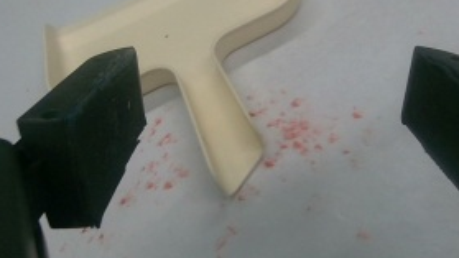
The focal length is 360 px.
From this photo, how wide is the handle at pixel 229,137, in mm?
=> Roughly 28 mm.
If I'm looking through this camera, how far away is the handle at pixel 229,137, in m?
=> Roughly 0.190 m.
